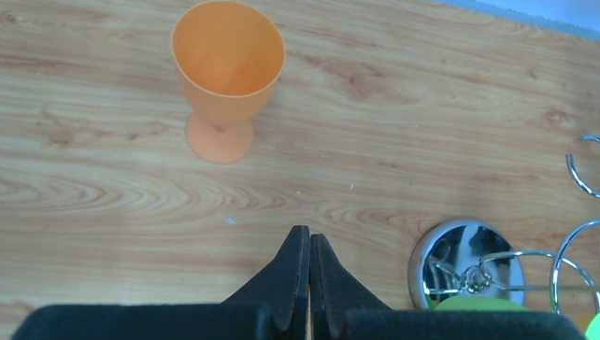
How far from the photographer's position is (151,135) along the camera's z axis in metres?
0.438

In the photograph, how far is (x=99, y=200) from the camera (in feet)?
1.334

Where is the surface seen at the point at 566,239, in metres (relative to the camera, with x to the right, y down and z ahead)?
(0.212, 0.055, 0.310)

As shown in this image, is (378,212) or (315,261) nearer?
(315,261)

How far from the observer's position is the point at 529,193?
1.728ft

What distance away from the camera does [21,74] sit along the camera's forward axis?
0.428 meters

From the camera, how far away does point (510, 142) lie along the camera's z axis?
1.785 ft

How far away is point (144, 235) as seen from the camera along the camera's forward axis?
0.406 meters

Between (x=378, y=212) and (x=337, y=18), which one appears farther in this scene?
(x=337, y=18)

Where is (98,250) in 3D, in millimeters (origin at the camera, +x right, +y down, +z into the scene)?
(-196, 79, 393)

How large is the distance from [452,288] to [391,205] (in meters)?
0.117

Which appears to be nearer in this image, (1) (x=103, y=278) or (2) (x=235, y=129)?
(1) (x=103, y=278)

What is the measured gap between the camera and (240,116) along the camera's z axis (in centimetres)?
33.7

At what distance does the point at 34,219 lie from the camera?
388 mm

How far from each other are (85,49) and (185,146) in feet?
0.499

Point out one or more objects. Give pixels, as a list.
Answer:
- orange glass (228, 69)

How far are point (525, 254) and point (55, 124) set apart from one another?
565 millimetres

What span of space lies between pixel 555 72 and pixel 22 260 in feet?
2.368
